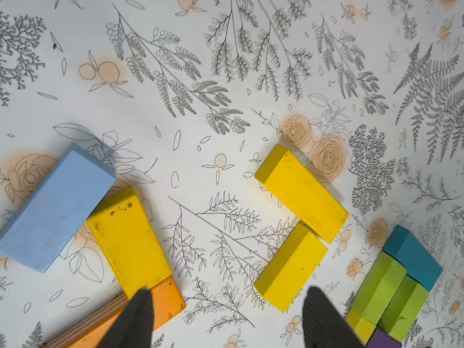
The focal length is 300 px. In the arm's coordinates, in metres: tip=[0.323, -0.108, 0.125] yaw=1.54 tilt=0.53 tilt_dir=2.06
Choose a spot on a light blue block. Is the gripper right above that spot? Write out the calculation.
Light blue block: pixel (45, 223)
Where the gripper would land: (145, 182)
Gap right in the picture ≈ -0.056 m
Gap up in the picture ≈ -0.008 m
Picture right, in the arm's axes = (cos(yaw), sin(yaw)) = (cos(1.54), sin(1.54)) = (0.031, 1.000)
Picture up, in the arm's axes = (-sin(yaw), cos(yaw)) = (-1.000, 0.031)
Move = gap right · picture right + gap up · picture up = -0.056 · (0.031, 1.000) + (-0.008) · (-1.000, 0.031) = (0.006, -0.056) m
Goal = tip + move = (0.323, -0.108) + (0.006, -0.056) = (0.329, -0.164) m
Distance to move = √(0.006² + (-0.056)²) = 0.056 m
Lined up (within 0.02 m)? 0.056 ≥ 0.02, so no
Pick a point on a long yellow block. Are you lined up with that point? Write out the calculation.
Long yellow block: pixel (119, 223)
Where the gripper would land: (145, 182)
Gap right in the picture ≈ -0.019 m
Gap up in the picture ≈ -0.017 m
Picture right, in the arm's axes = (cos(yaw), sin(yaw)) = (cos(1.54), sin(1.54)) = (0.031, 1.000)
Picture up, in the arm's axes = (-sin(yaw), cos(yaw)) = (-1.000, 0.031)
Move = gap right · picture right + gap up · picture up = -0.019 · (0.031, 1.000) + (-0.017) · (-1.000, 0.031) = (0.016, -0.020) m
Goal = tip + move = (0.323, -0.108) + (0.016, -0.020) = (0.339, -0.128) m
Distance to move = √(0.016² + (-0.020)²) = 0.026 m
Lined up (within 0.02 m)? 0.026 ≥ 0.02, so no
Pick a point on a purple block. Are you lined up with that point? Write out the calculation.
Purple block: pixel (384, 346)
Where the gripper would land: (145, 182)
Gap right in the picture ≈ 0.228 m
Gap up in the picture ≈ -0.201 m
Picture right, in the arm's axes = (cos(yaw), sin(yaw)) = (cos(1.54), sin(1.54)) = (0.031, 1.000)
Picture up, in the arm's axes = (-sin(yaw), cos(yaw)) = (-1.000, 0.031)
Move = gap right · picture right + gap up · picture up = 0.228 · (0.031, 1.000) + (-0.201) · (-1.000, 0.031) = (0.208, 0.222) m
Goal = tip + move = (0.323, -0.108) + (0.208, 0.222) = (0.531, 0.114) m
Distance to move = √(0.208² + 0.222²) = 0.304 m
Lined up (within 0.02 m)? 0.304 ≥ 0.02, so no
